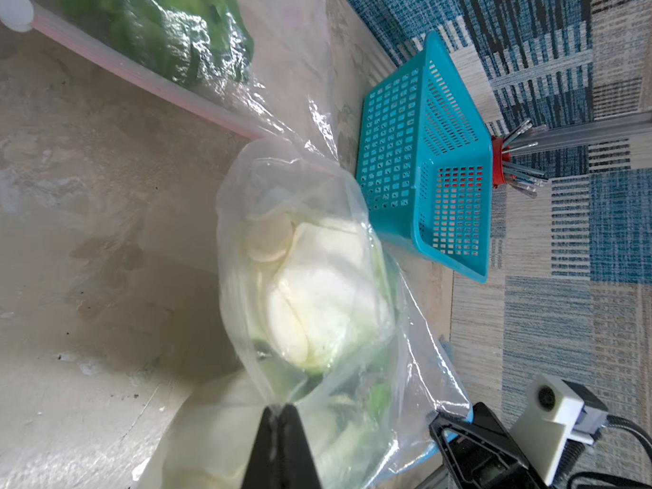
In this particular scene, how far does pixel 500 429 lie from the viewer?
0.35 m

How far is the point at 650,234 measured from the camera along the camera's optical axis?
0.68m

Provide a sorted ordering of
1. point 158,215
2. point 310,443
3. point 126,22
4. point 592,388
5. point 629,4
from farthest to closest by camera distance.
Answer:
point 592,388, point 629,4, point 158,215, point 126,22, point 310,443

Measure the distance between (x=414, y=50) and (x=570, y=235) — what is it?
0.49 m

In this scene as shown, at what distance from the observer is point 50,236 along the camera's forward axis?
0.579 ft

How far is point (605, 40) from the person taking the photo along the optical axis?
21.81 inches

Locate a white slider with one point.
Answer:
[13, 10]

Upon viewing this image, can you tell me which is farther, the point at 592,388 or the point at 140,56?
the point at 592,388

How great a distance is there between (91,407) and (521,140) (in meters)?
0.91

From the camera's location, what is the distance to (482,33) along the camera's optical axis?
553 mm

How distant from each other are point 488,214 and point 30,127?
668 millimetres

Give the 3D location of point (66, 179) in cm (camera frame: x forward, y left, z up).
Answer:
(18.3, 16.7, 3.9)

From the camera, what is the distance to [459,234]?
0.66 meters

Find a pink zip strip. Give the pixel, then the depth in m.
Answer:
(137, 70), 0.170 m

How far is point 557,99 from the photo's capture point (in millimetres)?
691

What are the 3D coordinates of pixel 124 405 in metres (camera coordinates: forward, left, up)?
(0.214, 0.145, -0.109)

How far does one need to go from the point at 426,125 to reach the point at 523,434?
436 millimetres

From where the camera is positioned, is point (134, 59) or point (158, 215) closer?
point (134, 59)

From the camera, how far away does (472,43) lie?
0.57 metres
